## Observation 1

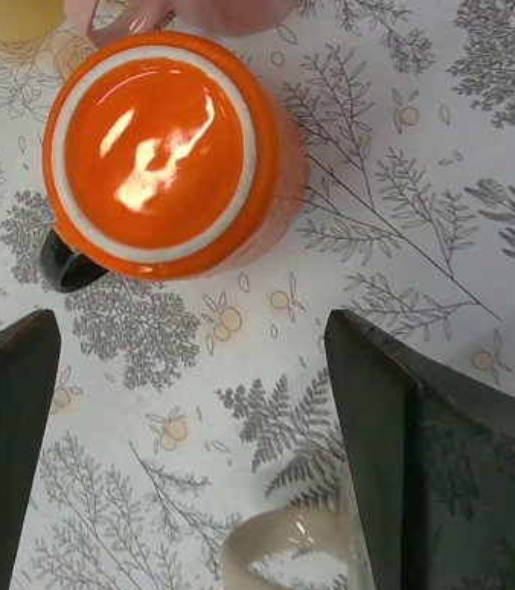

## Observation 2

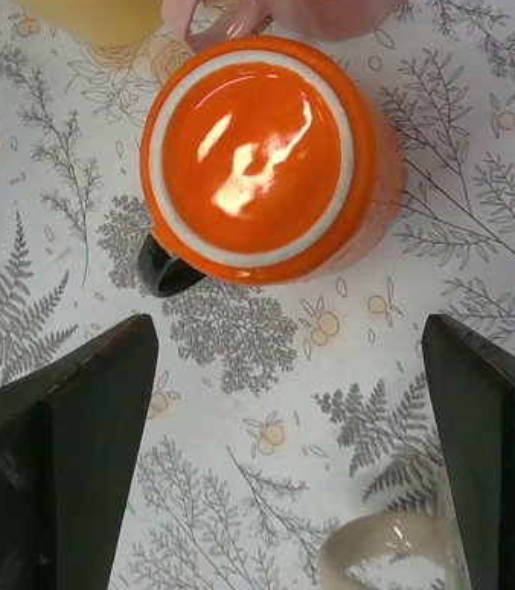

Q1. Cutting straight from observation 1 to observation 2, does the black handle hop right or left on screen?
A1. right

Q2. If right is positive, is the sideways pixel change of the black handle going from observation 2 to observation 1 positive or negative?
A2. negative

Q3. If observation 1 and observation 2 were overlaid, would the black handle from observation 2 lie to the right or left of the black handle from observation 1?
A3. right

